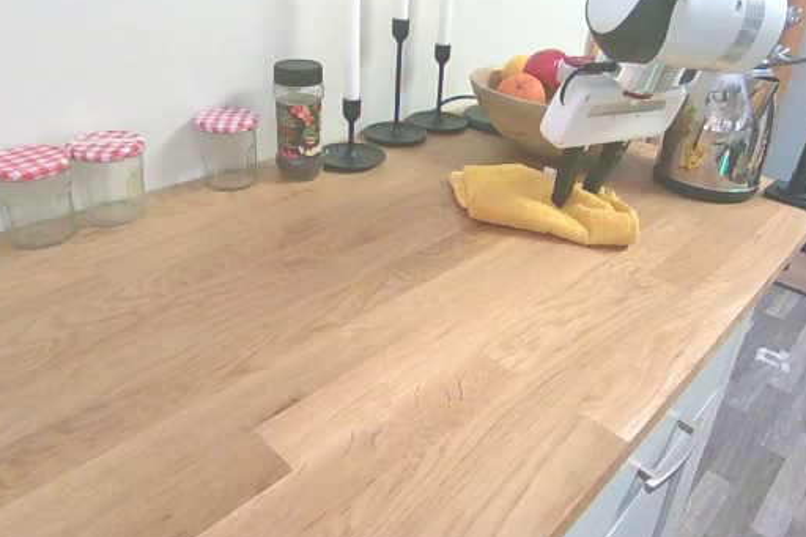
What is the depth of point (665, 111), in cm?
74.7
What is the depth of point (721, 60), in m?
0.553
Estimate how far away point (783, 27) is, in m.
0.539
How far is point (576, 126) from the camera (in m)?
0.671
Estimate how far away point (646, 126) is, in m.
0.745
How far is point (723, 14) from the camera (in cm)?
52.1
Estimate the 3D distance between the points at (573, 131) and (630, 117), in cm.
9.2
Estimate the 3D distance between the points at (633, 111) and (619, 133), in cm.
2.9
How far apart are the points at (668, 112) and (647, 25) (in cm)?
27.6
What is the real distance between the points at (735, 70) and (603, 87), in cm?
12.6
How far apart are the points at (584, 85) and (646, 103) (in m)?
0.119
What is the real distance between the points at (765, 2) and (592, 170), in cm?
29.5
